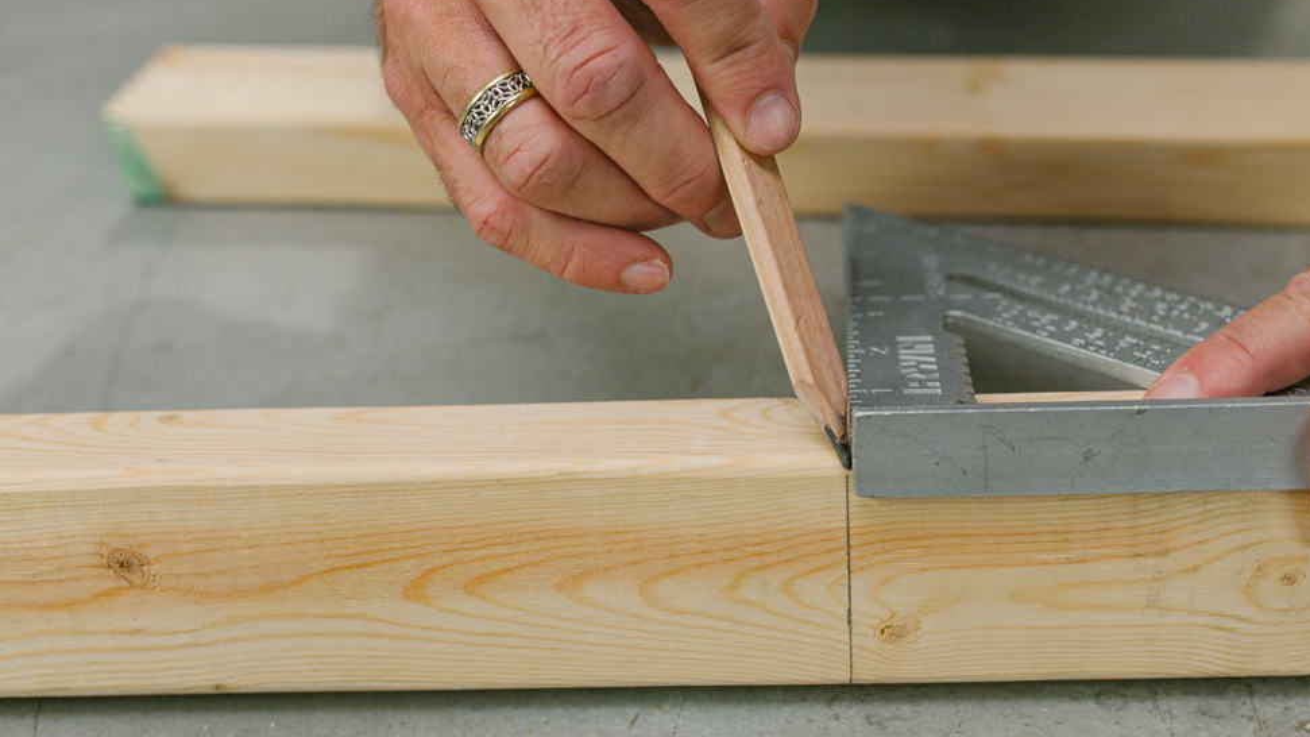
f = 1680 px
the pencil depth estimate - 44.0 centimeters
camera range to the surface at (354, 458) - 44.4 centimeters
sensor-to-surface at (722, 612) distance - 45.8 centimeters
the surface at (729, 613) distance to camera - 45.8 centimeters
the surface at (313, 585) camera range - 45.4 centimeters
